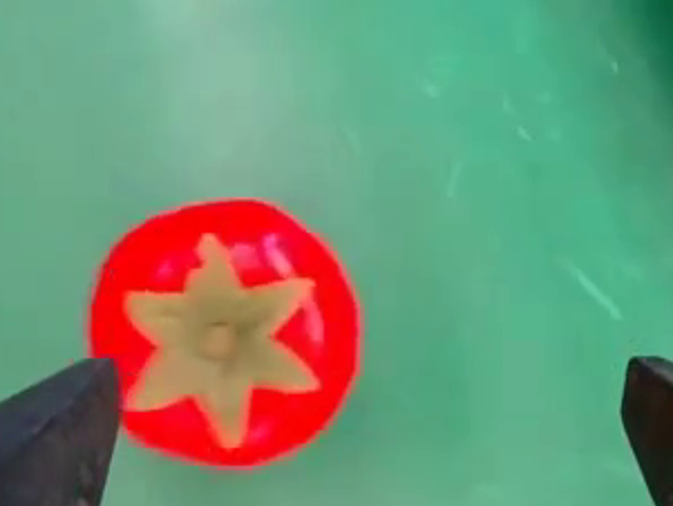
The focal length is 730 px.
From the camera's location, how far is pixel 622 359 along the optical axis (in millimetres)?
233

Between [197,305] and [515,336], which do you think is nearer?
[197,305]

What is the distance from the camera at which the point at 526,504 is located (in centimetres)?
22.6

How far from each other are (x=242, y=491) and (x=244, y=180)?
98 millimetres

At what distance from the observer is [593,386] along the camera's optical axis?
9.11 inches

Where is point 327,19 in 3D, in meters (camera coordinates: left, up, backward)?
(0.003, 0.077, -0.243)

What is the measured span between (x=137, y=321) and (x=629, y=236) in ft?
0.522

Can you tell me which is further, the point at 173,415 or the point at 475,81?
the point at 475,81

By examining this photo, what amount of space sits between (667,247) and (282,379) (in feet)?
0.461

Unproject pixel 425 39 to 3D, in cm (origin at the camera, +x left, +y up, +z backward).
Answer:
(-2.9, 7.1, -24.4)

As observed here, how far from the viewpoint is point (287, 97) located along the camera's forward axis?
240mm

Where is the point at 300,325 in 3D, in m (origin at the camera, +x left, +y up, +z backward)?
(0.009, -0.017, -0.171)

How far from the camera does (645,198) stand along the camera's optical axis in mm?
240

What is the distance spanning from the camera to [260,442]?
0.177 metres

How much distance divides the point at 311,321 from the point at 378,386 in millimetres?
65

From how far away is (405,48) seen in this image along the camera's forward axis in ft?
0.798

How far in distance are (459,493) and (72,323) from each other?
13.3 cm

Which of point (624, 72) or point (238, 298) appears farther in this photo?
point (624, 72)

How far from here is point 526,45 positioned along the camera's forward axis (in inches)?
9.63

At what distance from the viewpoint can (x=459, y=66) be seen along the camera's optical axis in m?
0.243

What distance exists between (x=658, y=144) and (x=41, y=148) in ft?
0.662
